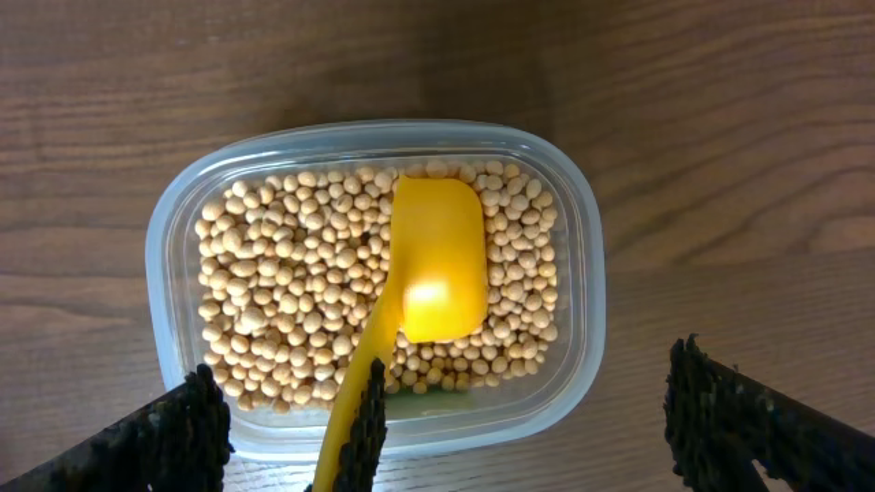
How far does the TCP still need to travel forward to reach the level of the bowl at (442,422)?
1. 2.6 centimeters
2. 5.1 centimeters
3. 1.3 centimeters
2
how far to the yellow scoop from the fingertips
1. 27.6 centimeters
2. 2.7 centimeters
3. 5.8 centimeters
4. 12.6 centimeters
3
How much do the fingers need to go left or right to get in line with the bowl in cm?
0.3 centimeters right
